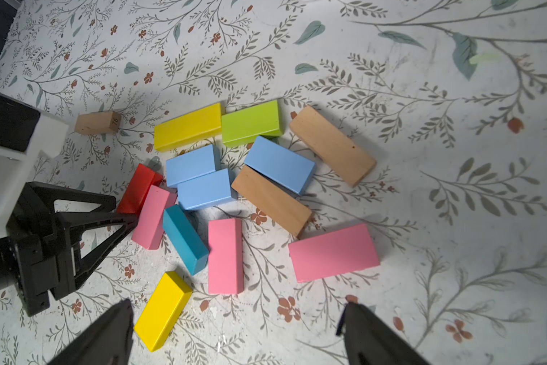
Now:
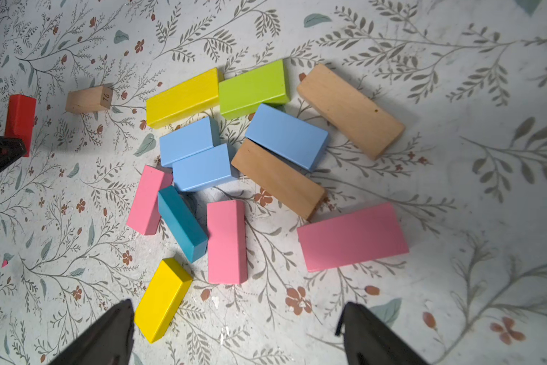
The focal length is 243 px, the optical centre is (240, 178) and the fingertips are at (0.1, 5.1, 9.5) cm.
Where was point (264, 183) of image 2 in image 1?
[260, 204]
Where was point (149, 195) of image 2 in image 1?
[155, 212]
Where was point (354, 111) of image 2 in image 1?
[336, 146]
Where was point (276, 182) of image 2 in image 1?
[271, 203]
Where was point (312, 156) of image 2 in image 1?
[301, 182]
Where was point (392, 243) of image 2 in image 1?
[367, 258]
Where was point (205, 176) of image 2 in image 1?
[207, 196]
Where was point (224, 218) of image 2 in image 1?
[224, 234]
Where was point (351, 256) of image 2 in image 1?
[334, 269]
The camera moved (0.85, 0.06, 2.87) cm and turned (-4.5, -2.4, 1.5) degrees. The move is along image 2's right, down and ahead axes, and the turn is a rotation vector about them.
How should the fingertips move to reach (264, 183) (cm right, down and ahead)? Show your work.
Match in image 1: (260, 204)
Lens distortion: small
Without the rotation = (260, 204) rotated by (4.5, 2.4, -1.5) degrees = (271, 184)
Shift in x = 271 − 264 = 7 px, too small to triangulate
Depth ≈ 18.7 cm
Right of the camera = (x − centre x) × depth ÷ focal length = (264 − 240) × 18.7 ÷ 243 = 1.8 cm
Down from the camera = (y − centre y) × depth ÷ focal length = (183 − 178) × 18.7 ÷ 243 = 0.4 cm
From the fingertips = (right, down, depth) − fingertips = (1.8, 0.4, 18.7) − (0.1, 5.1, 9.5) = (1.7, -4.7, 9.2) cm
Would the fingertips close on that exact spot? no
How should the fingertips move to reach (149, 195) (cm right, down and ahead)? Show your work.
Match in image 1: (155, 212)
Lens distortion: small, but non-square pixels can throw off triangulation
Depth ≈ 23.8 cm
Right of the camera ≈ -8.9 cm
Down from the camera ≈ 1.5 cm
From the fingertips = (right, down, depth) − fingertips = (-8.9, 1.5, 23.8) − (0.1, 5.1, 9.5) = (-9.0, -3.6, 14.3) cm
Would the fingertips close on that exact spot? no
